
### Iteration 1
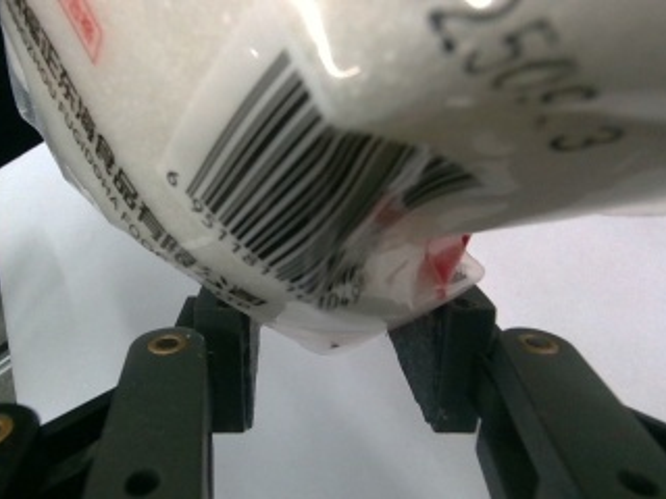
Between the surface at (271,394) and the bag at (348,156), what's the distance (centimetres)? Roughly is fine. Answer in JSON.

{"result_cm": 14}


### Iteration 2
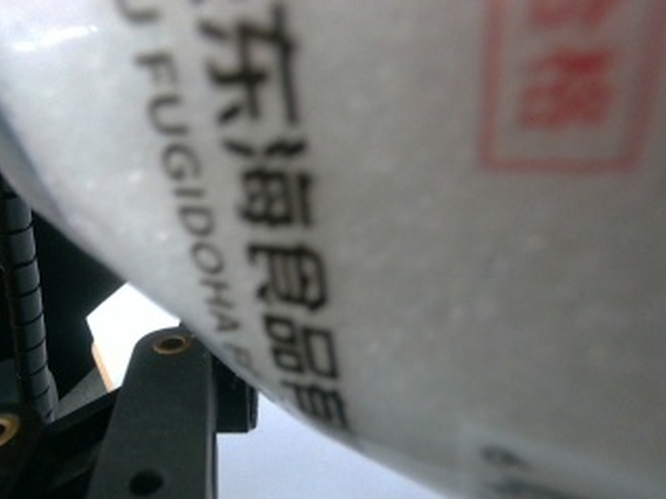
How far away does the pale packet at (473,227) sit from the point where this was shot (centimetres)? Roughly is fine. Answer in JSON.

{"result_cm": 4}

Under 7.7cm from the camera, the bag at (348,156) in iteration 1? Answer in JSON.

{"result": true}

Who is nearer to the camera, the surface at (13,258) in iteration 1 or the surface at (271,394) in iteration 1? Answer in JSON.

{"result": "surface at (271,394) in iteration 1"}


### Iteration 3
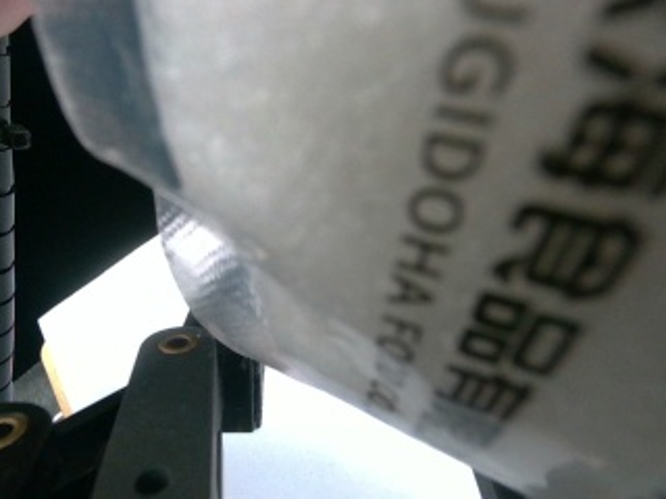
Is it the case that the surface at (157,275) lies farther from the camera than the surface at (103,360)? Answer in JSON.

{"result": true}

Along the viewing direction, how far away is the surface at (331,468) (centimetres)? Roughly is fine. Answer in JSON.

{"result_cm": 22}


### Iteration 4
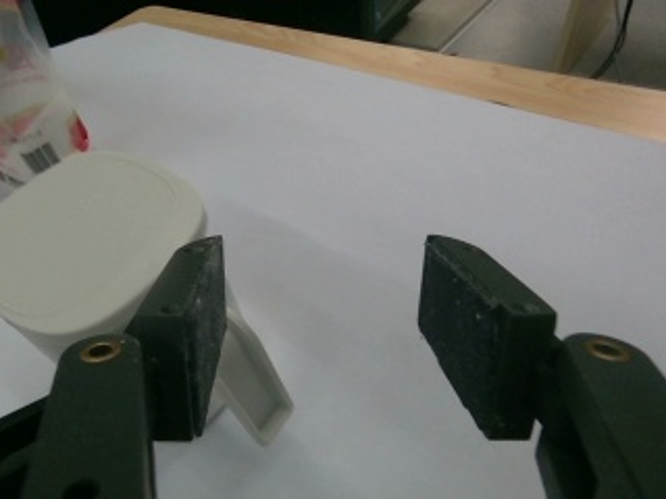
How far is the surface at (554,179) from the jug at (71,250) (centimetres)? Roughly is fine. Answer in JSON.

{"result_cm": 28}

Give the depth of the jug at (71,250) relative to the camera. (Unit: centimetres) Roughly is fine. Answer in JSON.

{"result_cm": 15}

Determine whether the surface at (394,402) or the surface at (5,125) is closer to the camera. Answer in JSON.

{"result": "surface at (394,402)"}

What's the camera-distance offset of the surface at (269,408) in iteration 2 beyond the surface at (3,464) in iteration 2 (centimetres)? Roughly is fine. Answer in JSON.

{"result_cm": 20}

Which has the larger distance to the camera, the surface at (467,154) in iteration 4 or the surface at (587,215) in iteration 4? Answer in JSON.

{"result": "surface at (467,154) in iteration 4"}

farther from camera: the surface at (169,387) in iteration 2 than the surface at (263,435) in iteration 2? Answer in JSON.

{"result": false}

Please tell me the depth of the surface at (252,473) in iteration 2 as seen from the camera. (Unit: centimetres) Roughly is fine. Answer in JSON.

{"result_cm": 23}

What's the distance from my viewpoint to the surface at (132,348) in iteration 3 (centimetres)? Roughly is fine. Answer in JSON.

{"result_cm": 31}

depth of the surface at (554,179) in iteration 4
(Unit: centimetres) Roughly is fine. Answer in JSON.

{"result_cm": 30}

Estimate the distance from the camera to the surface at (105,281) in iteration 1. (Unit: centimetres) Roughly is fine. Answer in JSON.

{"result_cm": 23}

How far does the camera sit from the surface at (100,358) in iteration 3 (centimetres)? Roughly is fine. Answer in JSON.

{"result_cm": 31}

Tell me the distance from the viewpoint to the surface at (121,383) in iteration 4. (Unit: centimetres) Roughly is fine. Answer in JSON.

{"result_cm": 6}

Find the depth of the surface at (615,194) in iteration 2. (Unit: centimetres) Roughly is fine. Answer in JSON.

{"result_cm": 4}

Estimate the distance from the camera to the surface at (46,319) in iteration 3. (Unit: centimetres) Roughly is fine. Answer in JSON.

{"result_cm": 36}

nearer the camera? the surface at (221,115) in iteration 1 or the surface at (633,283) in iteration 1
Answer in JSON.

{"result": "surface at (221,115) in iteration 1"}

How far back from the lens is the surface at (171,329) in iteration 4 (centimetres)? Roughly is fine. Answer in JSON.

{"result_cm": 7}

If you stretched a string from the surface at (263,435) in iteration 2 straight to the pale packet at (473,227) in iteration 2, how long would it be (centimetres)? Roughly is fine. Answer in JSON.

{"result_cm": 23}

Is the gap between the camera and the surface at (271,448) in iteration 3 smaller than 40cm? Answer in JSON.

{"result": true}

